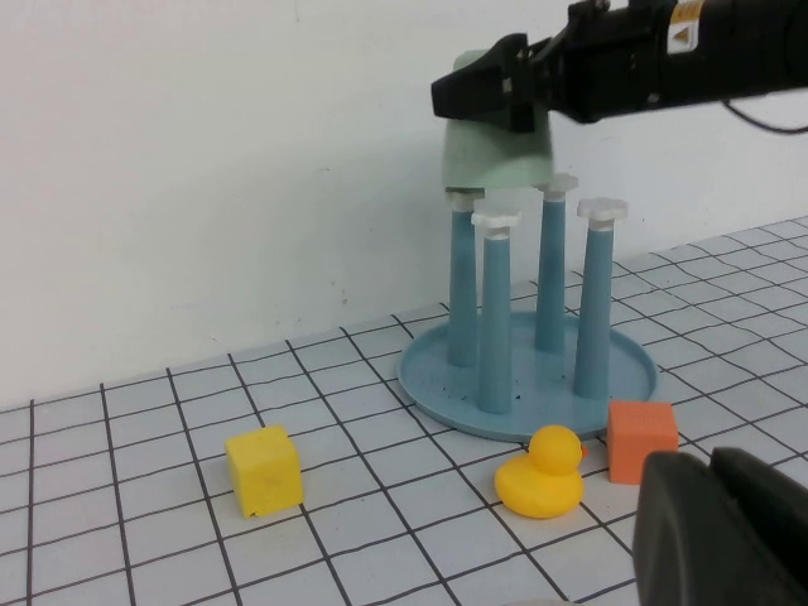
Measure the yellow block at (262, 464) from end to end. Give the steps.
True size: about 4.6 cm
Endpoints: (253, 432), (277, 511)
Size in the image = sqrt((277 - 253)^2 + (511 - 432)^2) = 83 px
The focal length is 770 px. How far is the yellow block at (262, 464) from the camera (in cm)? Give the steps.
Depth = focal length * true size / size in the image = 770 * 4.6 / 83 = 42.7 cm
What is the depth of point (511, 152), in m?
0.457
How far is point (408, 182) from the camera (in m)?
0.637
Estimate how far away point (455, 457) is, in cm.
48.0
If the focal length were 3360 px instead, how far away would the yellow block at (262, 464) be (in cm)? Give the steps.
Depth = focal length * true size / size in the image = 3360 * 4.6 / 83 = 186.2 cm
